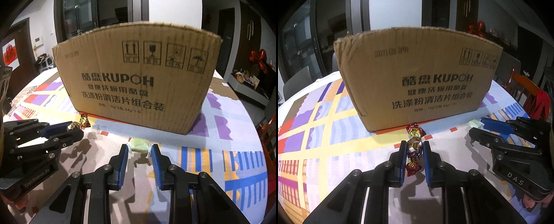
[request] Which is farther away in this picture, the cardboard box at [138, 81] or the foil candy at [82, 121]?
[reply] The foil candy
[request] Give me the depth of the pale green wrapped candy at [139, 145].
[reply] Approximately 12.3 centimetres
[request] The point at [100, 68] further away than the point at [101, 115]?
[reply] No
[request] depth from camera for the point at [147, 89]
[reply] Approximately 11.7 centimetres
[request] How far is the point at [149, 197] from me, looking through this camera?
[reply] Approximately 10.4 centimetres
[request] the point at [195, 124] further than 8 centimetres from cam
[reply] Yes
[request] Quick sanity check: the point at [207, 108] more than 40 centimetres out from the camera?
[reply] No
[request] what depth is the point at [75, 96] at
[reply] Approximately 16.7 centimetres
